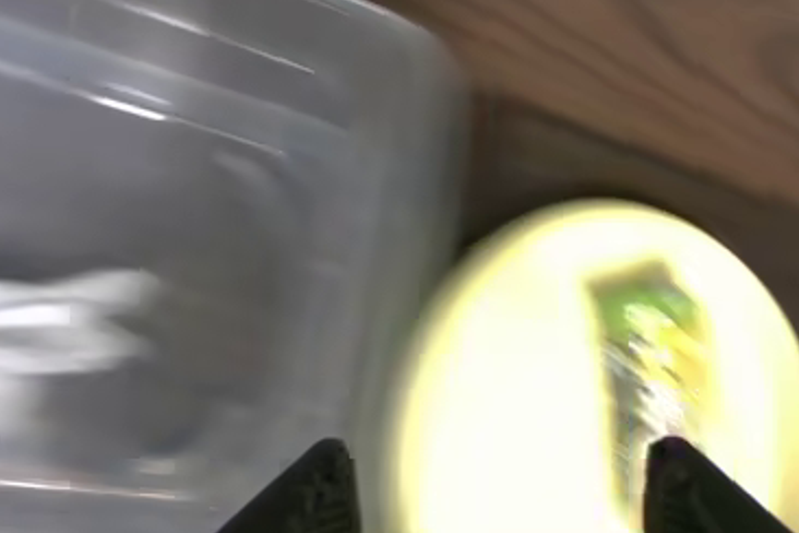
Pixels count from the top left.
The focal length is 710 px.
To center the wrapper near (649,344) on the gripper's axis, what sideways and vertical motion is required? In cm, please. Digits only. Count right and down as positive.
[+6.2, +9.6]
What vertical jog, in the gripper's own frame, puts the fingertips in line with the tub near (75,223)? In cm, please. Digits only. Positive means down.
+2.0
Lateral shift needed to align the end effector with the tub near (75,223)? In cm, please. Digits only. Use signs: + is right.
-12.5
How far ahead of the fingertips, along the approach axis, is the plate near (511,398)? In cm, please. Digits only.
13.4
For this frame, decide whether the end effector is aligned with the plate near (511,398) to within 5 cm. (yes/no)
no
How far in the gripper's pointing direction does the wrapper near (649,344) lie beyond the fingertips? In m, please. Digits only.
0.164
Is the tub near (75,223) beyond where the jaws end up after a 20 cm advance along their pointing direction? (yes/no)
no
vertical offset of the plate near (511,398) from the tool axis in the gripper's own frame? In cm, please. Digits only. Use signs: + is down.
+9.9
